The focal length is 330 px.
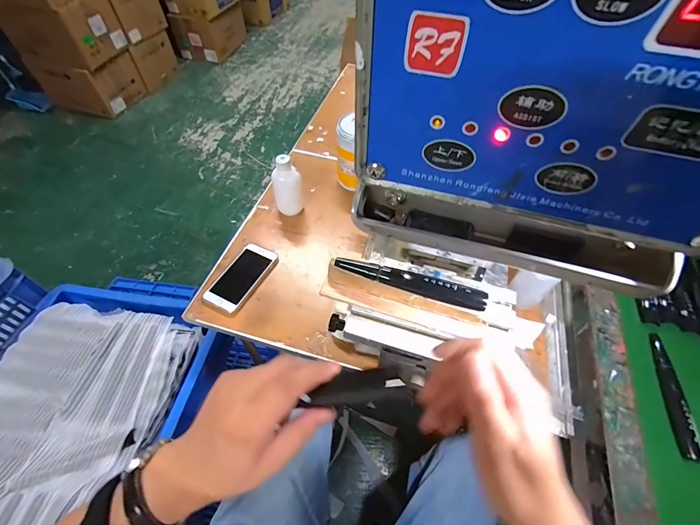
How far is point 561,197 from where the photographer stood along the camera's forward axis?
0.495ft

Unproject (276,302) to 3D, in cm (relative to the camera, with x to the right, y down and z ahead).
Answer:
(-14.3, 7.9, 65.4)

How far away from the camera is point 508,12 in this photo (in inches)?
4.01

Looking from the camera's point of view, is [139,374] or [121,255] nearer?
[139,374]

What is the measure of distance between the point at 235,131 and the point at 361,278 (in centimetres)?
213.1

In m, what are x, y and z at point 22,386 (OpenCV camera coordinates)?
(-0.596, 0.225, 0.609)

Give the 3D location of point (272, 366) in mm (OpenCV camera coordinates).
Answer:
(-66, 89, 284)

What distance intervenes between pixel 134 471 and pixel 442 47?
37.9cm

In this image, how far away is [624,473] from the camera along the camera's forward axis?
42.5 centimetres

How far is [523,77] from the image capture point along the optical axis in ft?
0.38

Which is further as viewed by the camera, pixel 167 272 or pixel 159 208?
pixel 159 208

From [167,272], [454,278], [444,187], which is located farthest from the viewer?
[167,272]

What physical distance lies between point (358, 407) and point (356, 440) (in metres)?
0.10

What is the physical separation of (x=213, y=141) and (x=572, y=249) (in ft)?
7.51

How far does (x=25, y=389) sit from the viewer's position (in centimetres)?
60.5

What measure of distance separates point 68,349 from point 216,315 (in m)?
0.30

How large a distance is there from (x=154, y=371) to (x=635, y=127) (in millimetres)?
741

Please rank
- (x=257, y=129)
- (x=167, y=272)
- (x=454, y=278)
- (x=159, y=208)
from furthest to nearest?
(x=257, y=129) → (x=159, y=208) → (x=167, y=272) → (x=454, y=278)

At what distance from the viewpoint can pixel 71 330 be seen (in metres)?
0.67

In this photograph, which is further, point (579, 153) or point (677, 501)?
point (677, 501)

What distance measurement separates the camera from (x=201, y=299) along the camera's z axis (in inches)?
25.43

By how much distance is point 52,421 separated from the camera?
566 mm

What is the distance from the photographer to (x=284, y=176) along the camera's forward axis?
2.352 ft
